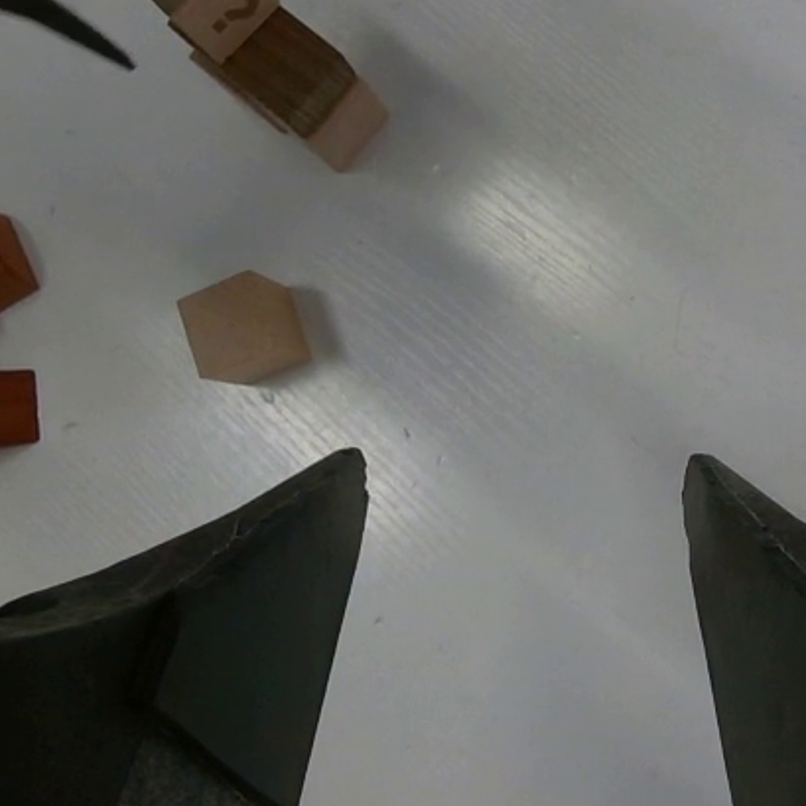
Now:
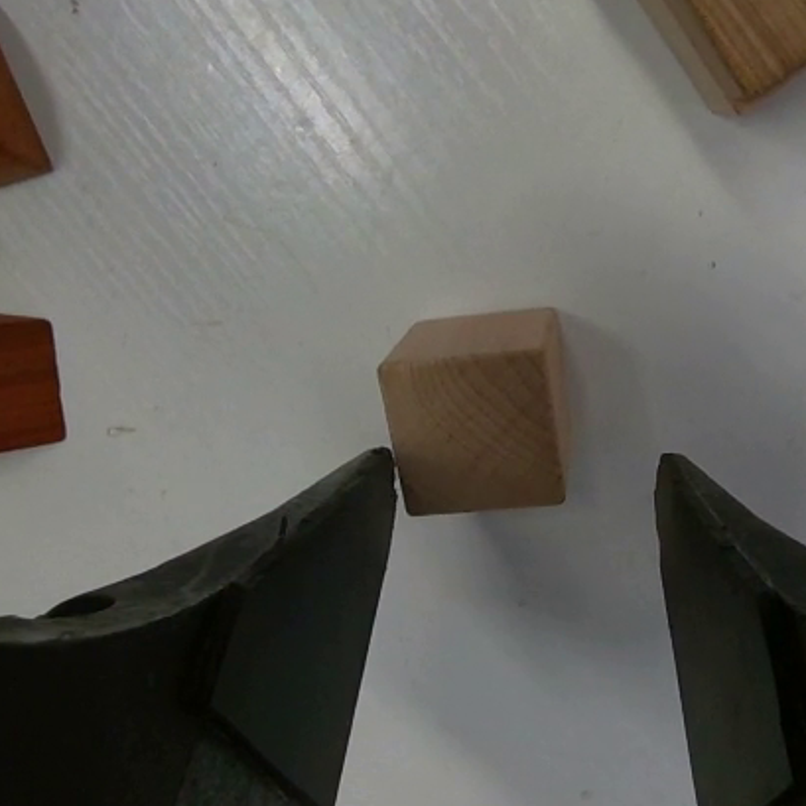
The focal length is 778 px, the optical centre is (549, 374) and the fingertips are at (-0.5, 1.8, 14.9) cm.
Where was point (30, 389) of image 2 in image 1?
[17, 408]
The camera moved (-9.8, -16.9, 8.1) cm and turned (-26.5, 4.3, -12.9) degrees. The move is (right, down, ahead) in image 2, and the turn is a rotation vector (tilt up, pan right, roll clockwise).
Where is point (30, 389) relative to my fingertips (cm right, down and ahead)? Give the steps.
Match in image 1: (17, 408)
Lens distortion: small
Corrected for the turn = (17, 408) rotated by (26.5, -4.3, 12.9) degrees = (-105, -141)
Shift in y = -141 - 389 = -530 px
Pixels from centre = -141 - 374 = -515 px
Depth = (focal length * move down - pixels from centre * move ahead) / shift = (778 * (-16.9) - (-515) * 8.1) / (-530) = (-13148.2 - (-4171.5)) / (-530) = -8976.7 / (-530) = 16.9 cm
Right of the camera ≈ -11.5 cm
Down from the camera ≈ 0.3 cm
From the fingertips = (right, down, depth) - fingertips = (-11.5, 0.3, 16.9) - (-0.5, 1.8, 14.9) = (-11.0, -1.5, 2.0) cm
Would closing now pinch that exact spot? no
